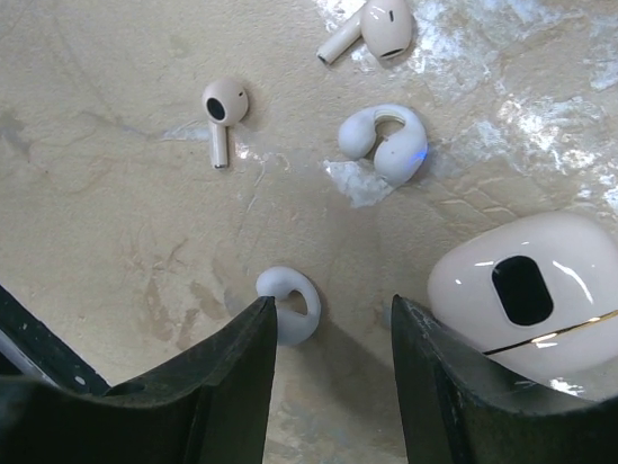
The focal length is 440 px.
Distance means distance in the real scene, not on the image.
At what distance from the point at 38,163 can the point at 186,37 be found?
0.299 feet

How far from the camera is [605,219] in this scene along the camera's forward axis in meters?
0.124

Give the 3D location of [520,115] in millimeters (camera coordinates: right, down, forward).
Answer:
(63, -35, 129)

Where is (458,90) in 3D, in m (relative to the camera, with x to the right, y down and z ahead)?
(0.046, -0.043, 0.135)

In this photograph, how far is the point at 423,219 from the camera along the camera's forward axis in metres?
0.143

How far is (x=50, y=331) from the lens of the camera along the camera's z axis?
219 mm

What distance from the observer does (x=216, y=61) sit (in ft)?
0.542

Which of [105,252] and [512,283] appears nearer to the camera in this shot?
[512,283]

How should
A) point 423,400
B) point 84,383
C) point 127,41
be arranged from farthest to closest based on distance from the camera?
point 84,383, point 127,41, point 423,400

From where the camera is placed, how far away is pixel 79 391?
0.733ft

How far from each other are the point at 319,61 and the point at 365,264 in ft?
0.230

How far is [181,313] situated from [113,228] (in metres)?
0.047

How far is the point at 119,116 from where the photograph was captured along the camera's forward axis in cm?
18.4

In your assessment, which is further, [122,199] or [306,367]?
[122,199]

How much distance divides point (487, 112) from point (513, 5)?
1.20 inches

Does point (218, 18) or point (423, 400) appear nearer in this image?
point (423, 400)

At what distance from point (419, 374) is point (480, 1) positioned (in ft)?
0.358

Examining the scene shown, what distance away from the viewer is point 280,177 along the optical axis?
0.161 meters

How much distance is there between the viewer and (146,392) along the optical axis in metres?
0.071

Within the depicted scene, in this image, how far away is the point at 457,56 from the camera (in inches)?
5.29

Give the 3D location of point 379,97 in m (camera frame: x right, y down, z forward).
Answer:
(0.023, -0.044, 0.145)

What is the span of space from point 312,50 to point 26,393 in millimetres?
139

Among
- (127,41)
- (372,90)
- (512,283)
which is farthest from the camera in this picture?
(127,41)
